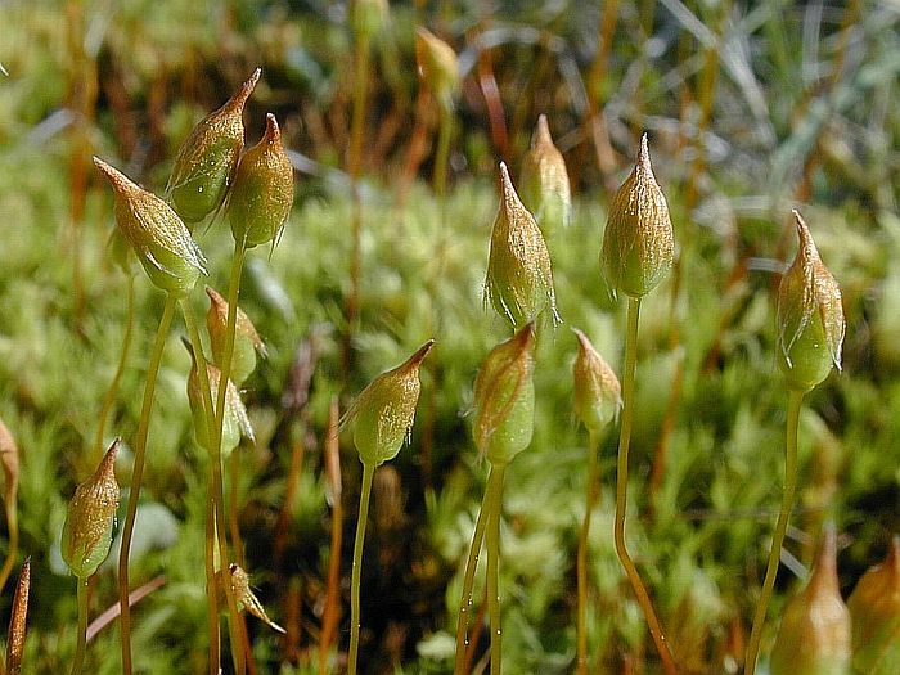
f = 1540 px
How far does the curved stalk at column 139, row 473 lie from the point of view of this shot? Answer in cm.
Answer: 4.7 cm
Can you measure the curved stalk at column 139, row 473 to the green capsule at column 809, row 316? Answer in cm.
Answer: 2.0 cm
Quick one: depth of the green stalk at column 219, row 444? Answer in cm.
Answer: 4.6 cm
Compute the norm of the vector from the moss sporophyte at column 635, row 277 to the spot at pixel column 796, row 368. Answer in cm.
Answer: 0.5 cm
Say the depth of the spot at pixel column 517, row 410. Answer in cm.
Answer: 4.4 cm
